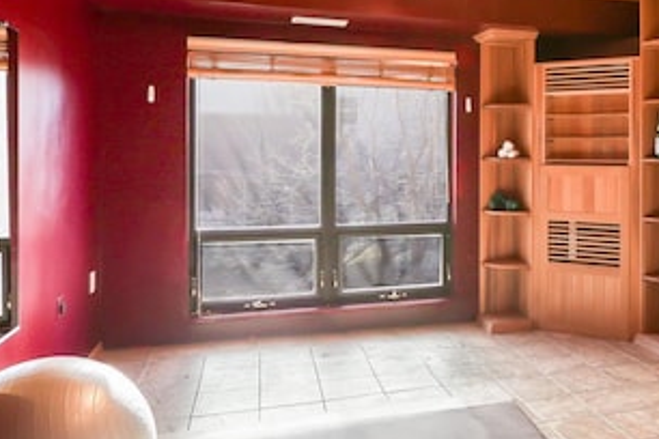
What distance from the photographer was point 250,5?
164 inches

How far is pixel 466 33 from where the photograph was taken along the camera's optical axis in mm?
4916

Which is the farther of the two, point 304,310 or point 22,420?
point 304,310

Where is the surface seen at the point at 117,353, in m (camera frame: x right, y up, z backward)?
(-1.35, -0.87, -4.87)

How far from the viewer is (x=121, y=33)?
473 centimetres

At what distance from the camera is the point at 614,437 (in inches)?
118

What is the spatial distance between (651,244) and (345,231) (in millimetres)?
2303

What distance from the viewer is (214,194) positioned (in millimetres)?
5087

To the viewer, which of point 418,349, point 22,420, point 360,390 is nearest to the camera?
point 22,420

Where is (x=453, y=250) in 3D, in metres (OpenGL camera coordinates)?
(1.01, -0.25, -5.21)

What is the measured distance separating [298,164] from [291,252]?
0.67 m

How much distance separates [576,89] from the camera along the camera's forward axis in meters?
4.56

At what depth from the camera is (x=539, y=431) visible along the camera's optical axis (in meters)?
3.15

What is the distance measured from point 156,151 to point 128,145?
0.18m

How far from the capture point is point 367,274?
5.27 metres

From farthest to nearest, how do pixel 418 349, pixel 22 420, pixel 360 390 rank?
pixel 418 349 → pixel 360 390 → pixel 22 420

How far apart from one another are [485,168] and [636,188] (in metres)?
1.21

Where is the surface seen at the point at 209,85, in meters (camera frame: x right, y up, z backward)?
(-0.84, 1.00, -4.98)

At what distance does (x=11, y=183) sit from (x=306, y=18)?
2.11 metres

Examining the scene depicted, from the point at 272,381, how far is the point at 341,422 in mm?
781

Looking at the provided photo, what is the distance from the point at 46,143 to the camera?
144 inches

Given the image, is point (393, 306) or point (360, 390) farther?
point (393, 306)

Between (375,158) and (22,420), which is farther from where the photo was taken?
(375,158)
